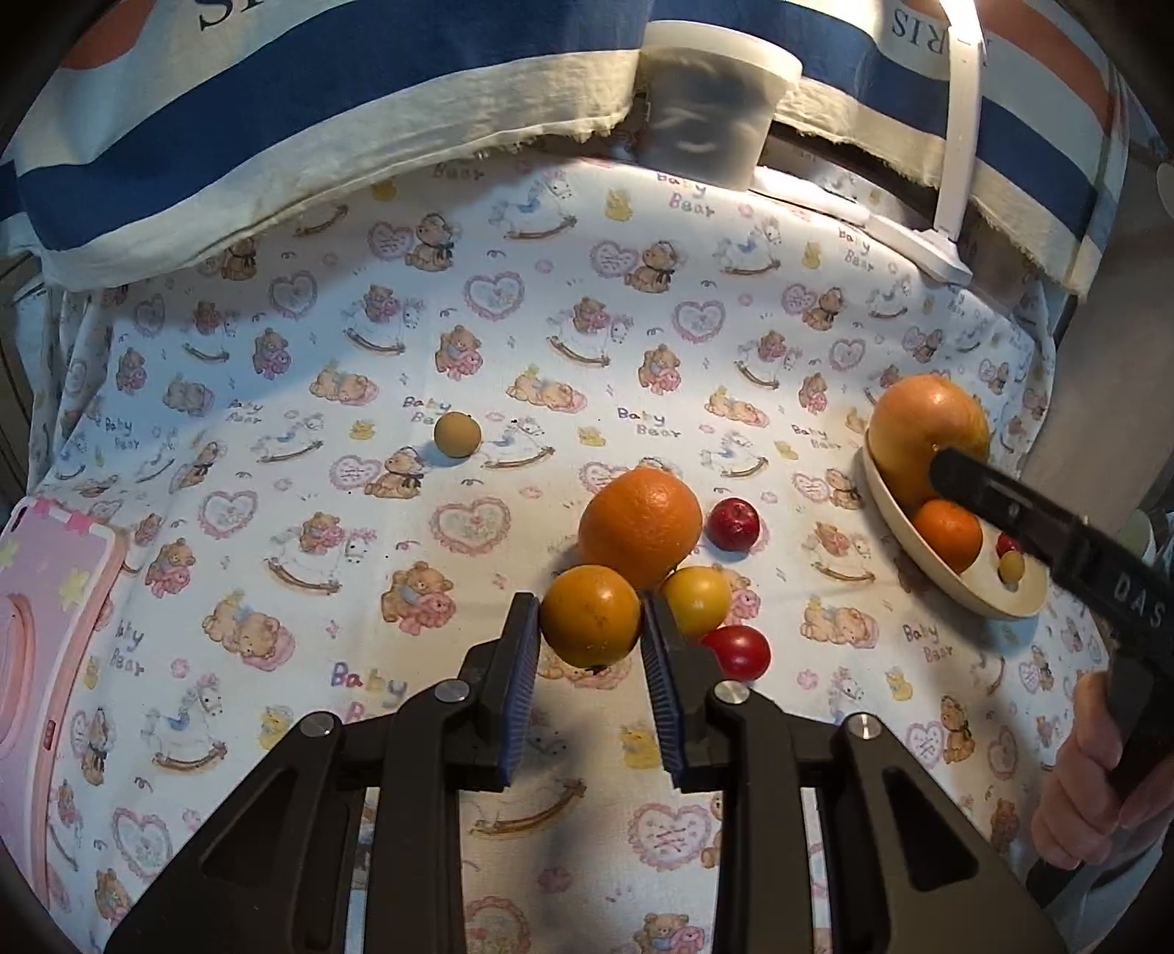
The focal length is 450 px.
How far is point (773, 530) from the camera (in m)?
0.225
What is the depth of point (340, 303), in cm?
23.2
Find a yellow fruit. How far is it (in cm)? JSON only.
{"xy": [695, 601], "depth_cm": 16.0}
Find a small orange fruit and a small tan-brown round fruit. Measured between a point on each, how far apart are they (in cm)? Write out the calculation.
Small orange fruit: pixel (591, 615), depth ≈ 11.1 cm
Small tan-brown round fruit: pixel (458, 434), depth ≈ 21.7 cm
Gap across the image ≈ 8.8 cm
Depth gap = 21.7 - 11.1 = 10.6 cm
Total distance = √(gap across the image² + depth gap²) = √(8.8² + 10.6²) = 13.8 cm
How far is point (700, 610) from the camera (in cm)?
16.0
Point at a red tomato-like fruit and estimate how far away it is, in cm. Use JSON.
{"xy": [737, 652], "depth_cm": 15.2}
